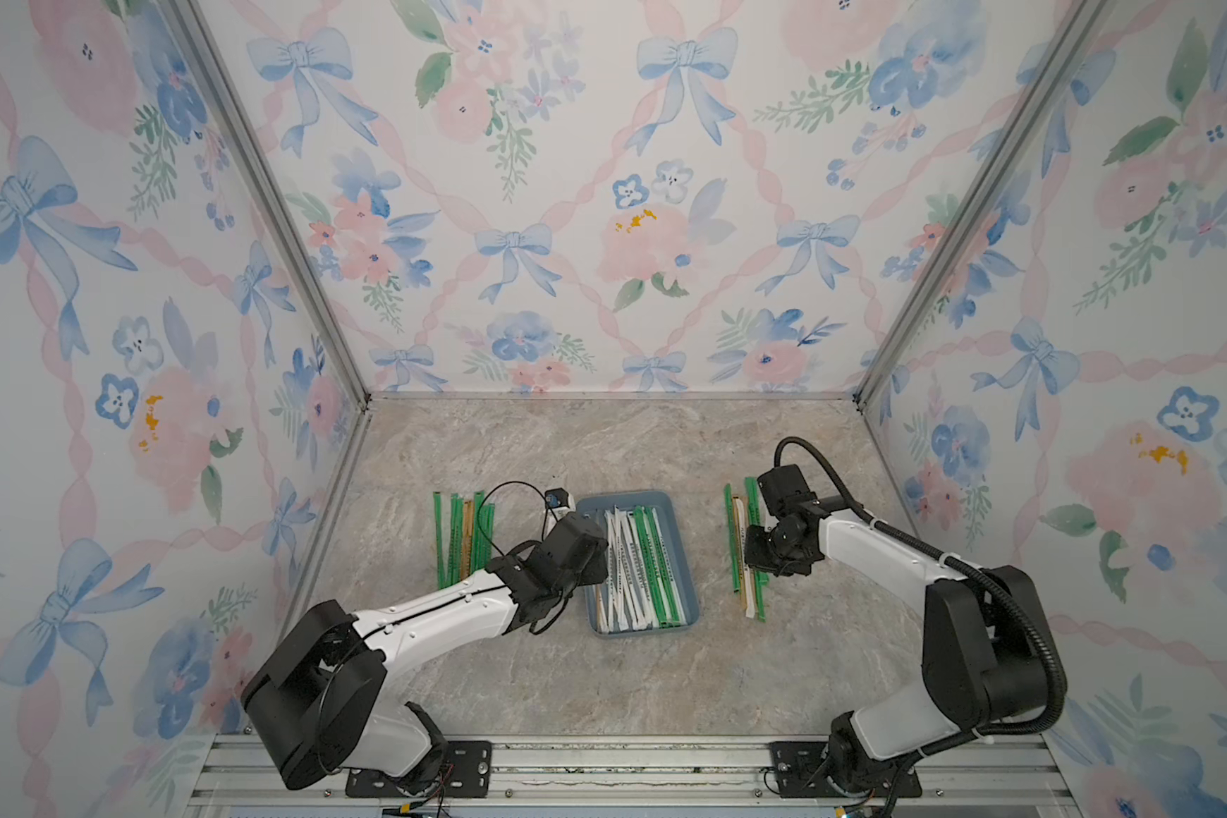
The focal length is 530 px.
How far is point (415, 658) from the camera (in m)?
0.49
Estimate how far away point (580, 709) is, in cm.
81.5
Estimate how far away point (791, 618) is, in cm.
90.6
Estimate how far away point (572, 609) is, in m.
0.92
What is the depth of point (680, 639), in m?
0.88
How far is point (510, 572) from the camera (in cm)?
62.6
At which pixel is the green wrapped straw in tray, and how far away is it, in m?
(646, 526), 1.005 m
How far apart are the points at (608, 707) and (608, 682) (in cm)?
3.6
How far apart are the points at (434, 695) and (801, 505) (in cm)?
62.0
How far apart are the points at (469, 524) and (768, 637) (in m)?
0.57
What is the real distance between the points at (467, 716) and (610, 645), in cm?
24.6
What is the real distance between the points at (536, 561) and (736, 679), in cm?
41.6
